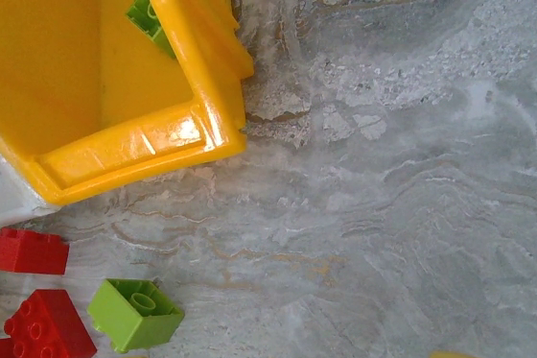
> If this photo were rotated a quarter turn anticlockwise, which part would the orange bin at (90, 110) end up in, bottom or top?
bottom
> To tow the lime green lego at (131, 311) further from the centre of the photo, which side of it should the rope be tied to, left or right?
left
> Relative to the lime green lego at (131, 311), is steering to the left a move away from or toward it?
toward
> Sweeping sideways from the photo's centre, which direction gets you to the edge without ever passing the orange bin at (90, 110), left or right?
right
